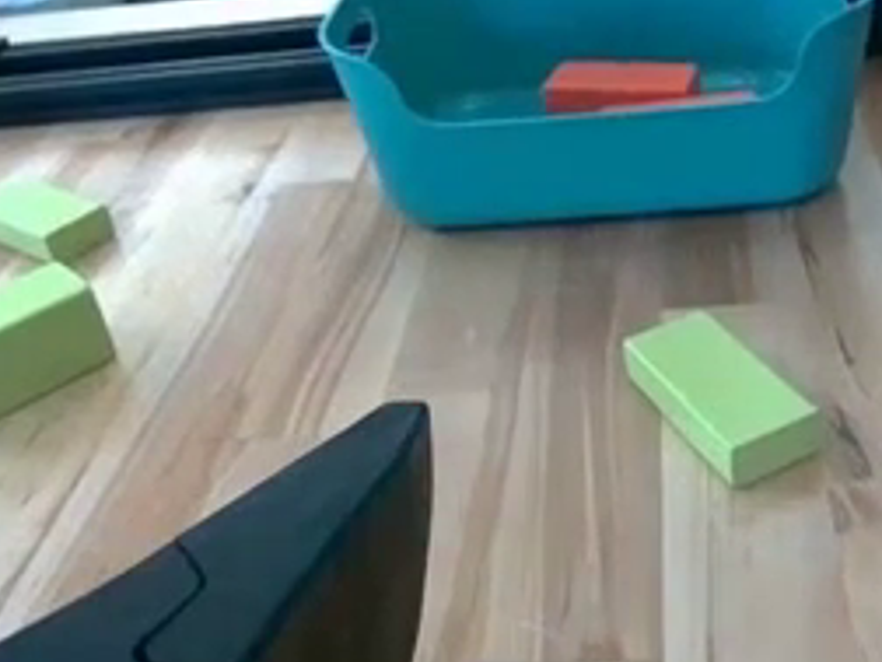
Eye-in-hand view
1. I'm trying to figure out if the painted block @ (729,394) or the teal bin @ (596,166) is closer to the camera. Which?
The painted block is closer.
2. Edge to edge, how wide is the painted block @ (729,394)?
Maybe 3.3 centimeters.
